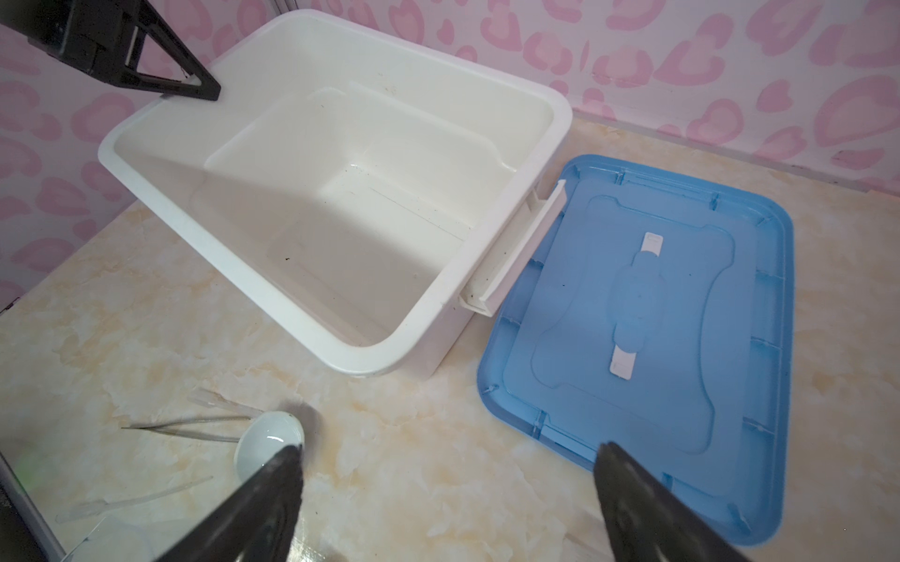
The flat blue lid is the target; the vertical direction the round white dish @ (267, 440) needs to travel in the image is up.
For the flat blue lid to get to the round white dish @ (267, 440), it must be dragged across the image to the left.
